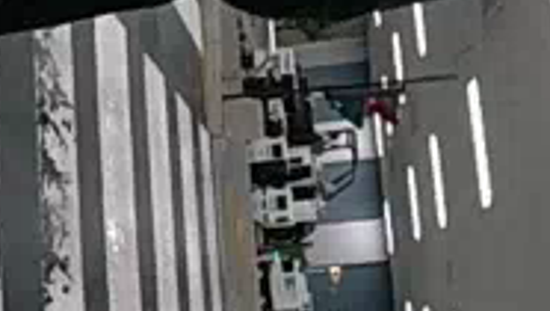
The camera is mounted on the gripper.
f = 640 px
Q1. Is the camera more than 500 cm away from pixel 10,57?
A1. No.

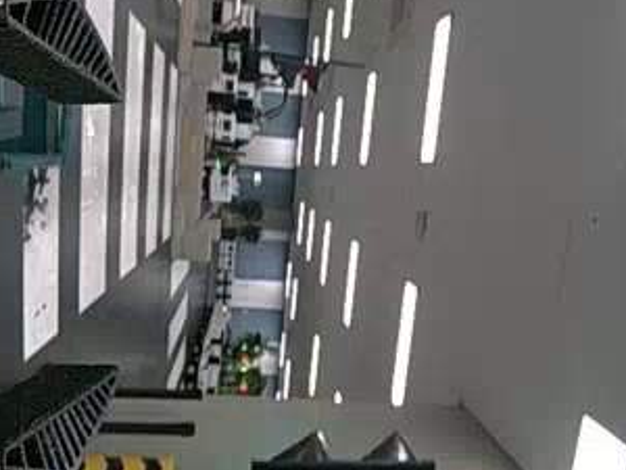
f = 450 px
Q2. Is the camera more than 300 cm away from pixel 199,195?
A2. Yes.

